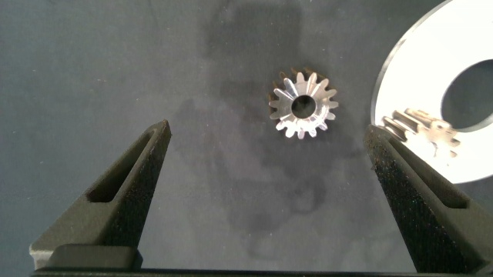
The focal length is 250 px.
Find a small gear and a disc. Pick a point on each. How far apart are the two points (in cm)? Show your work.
Small gear: pixel (303, 105), depth ≈ 15.7 cm
Disc: pixel (400, 85), depth ≈ 16.4 cm
Gap across the image ≈ 6.8 cm
Depth gap = 16.4 − 15.7 = 0.7 cm
Total distance = √(gap across the image² + depth gap²) = √(6.8² + 0.7²) = 6.8 cm
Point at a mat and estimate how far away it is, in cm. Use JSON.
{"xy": [115, 61], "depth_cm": 16.4}
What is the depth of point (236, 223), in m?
0.219
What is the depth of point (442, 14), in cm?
14.8
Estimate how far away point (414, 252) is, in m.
0.086
